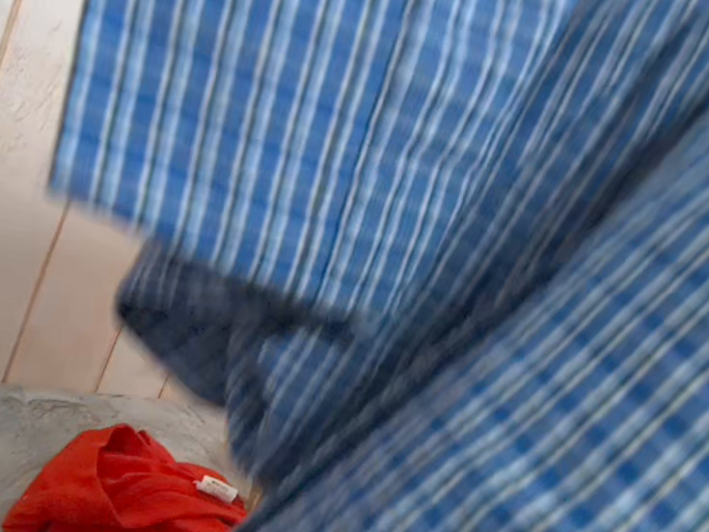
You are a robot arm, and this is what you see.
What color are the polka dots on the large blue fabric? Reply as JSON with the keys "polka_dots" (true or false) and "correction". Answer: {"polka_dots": false, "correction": "The blue fabric has no polka dots; it has a pattern of stripes and checks with white and dark lines."}
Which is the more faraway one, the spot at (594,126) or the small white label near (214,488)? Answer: small white label near (214,488)
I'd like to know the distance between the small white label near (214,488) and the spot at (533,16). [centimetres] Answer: 36.9
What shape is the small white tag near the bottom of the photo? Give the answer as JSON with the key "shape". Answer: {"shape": "rectangular"}
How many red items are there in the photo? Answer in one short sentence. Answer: There is one red item, a piece of crumpled cloth.
